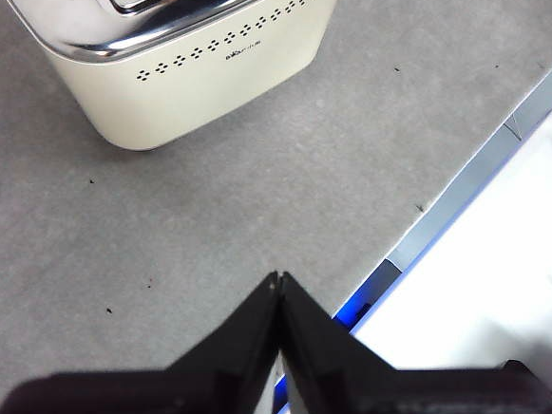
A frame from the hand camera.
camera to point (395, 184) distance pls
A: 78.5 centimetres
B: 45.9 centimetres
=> B
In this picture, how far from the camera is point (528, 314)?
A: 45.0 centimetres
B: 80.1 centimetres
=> A
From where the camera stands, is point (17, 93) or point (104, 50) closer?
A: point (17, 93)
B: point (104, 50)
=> B
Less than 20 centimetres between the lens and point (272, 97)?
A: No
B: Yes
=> A
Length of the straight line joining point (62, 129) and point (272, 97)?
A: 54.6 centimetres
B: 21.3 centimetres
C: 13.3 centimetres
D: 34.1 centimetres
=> B
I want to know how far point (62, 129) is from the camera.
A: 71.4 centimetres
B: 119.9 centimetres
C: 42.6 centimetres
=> C
